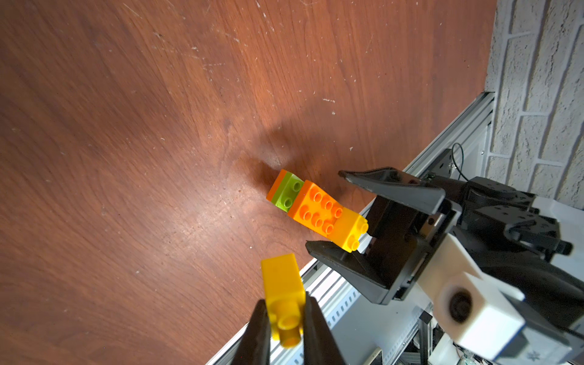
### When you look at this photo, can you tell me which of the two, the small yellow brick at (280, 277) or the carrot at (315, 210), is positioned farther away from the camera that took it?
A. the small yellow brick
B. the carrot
B. the carrot

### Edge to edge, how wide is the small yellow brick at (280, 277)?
1.4 centimetres

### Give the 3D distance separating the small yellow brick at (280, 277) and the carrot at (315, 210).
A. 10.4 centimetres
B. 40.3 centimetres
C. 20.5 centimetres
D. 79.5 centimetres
A. 10.4 centimetres

